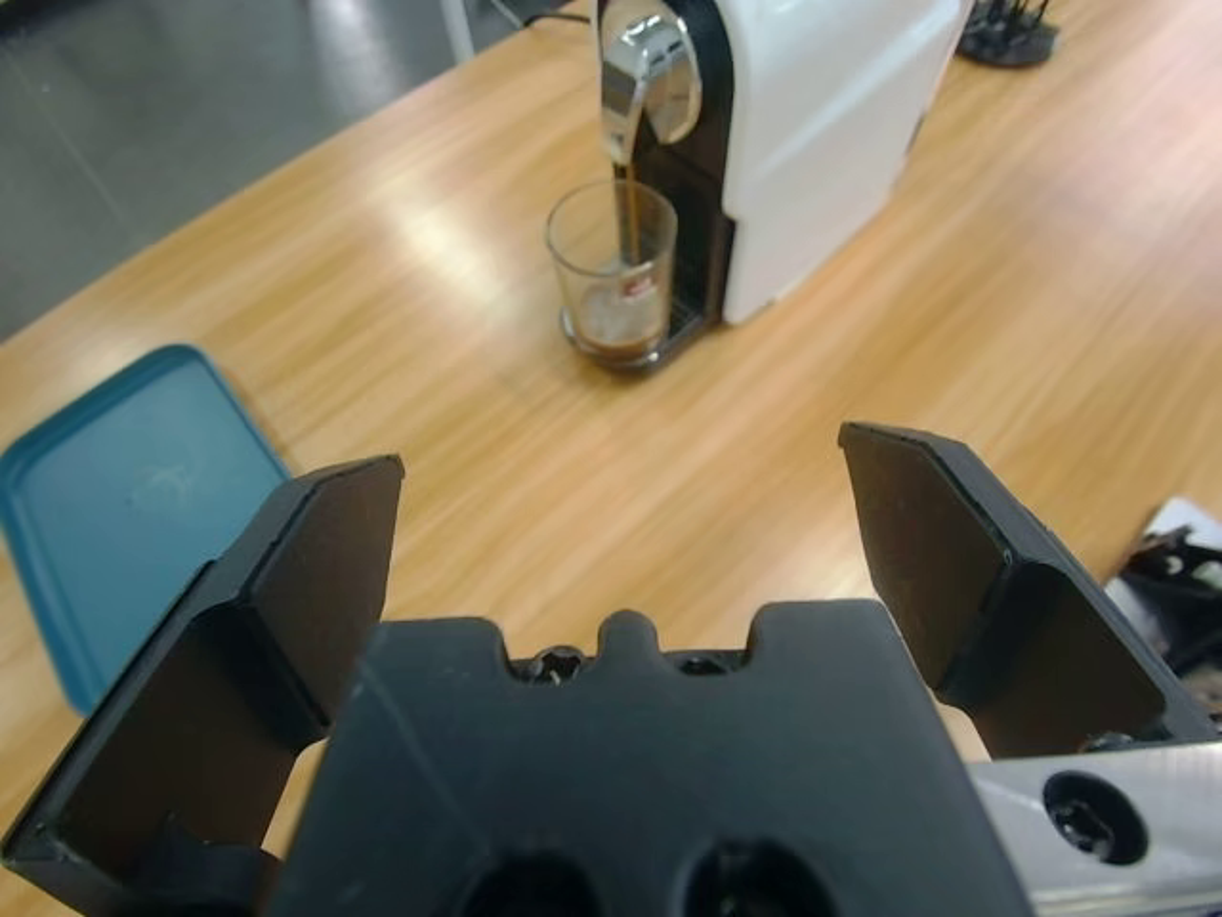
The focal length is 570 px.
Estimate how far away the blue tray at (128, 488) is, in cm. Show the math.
True size ≈ 18.6 cm
Edges: (31, 600), (219, 377)
Size in pixels = √((219 − 31)² + (600 − 377)²) = 292 px
Depth = focal length × true size / size in pixels = 570 × 18.6 / 292 = 36.3 cm
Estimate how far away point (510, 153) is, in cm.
49.5
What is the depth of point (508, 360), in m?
0.408
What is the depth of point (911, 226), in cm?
43.8
